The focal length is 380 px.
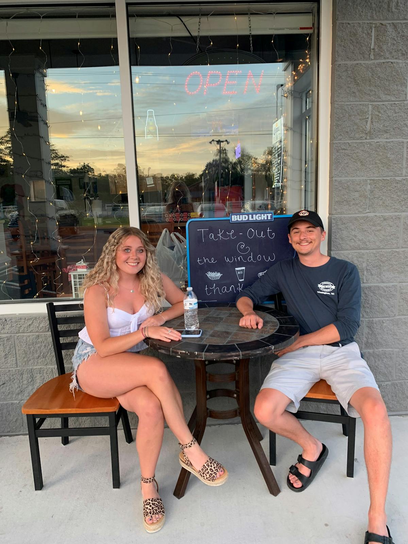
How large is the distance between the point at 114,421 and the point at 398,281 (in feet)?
6.40

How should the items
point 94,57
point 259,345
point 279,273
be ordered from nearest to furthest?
1. point 259,345
2. point 279,273
3. point 94,57

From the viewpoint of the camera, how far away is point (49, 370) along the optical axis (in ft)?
8.18

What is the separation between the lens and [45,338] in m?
2.47

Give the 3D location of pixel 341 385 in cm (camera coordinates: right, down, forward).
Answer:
(69, 56, 189)

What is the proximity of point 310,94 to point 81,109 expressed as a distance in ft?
8.72

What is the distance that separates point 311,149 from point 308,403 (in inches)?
68.9

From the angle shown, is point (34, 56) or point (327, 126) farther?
point (34, 56)

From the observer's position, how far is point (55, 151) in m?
4.29

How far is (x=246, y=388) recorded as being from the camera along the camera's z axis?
2010mm

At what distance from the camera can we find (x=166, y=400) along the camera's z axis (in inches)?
70.3

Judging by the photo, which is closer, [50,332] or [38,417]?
[38,417]

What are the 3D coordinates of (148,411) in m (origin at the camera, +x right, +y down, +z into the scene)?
(-0.26, 0.65, 1.76)

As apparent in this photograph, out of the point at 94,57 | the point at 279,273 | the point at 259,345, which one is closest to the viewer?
the point at 259,345

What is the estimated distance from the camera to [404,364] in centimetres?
257

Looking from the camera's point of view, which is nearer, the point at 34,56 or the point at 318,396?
the point at 318,396

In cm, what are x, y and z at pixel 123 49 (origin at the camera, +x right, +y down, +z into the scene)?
(-50, -140, 239)

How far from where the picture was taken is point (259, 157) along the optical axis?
12.1ft

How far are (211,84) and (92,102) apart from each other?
1335 mm

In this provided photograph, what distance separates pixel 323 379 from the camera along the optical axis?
2.05 meters

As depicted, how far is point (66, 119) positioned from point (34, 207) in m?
1.08

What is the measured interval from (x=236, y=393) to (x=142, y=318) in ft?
2.12

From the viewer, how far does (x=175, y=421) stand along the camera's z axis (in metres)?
1.77
